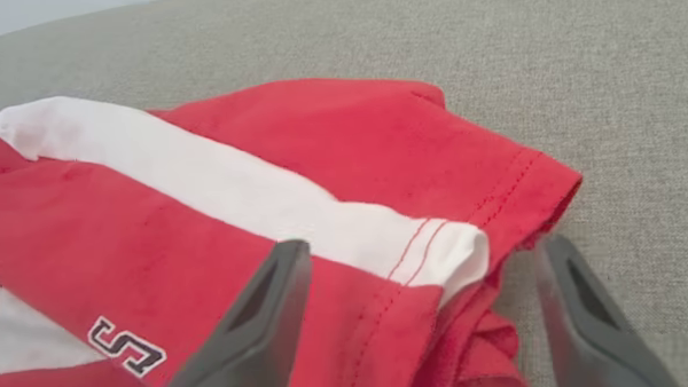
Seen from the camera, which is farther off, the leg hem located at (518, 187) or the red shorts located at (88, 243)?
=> The red shorts
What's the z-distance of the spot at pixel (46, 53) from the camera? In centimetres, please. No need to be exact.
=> 50 centimetres
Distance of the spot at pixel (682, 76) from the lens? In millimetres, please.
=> 213 millimetres
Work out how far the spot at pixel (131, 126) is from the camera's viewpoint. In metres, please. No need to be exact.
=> 0.25 metres
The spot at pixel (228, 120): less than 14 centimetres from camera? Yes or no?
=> No
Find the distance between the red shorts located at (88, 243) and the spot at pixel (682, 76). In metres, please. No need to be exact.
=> 0.23 metres
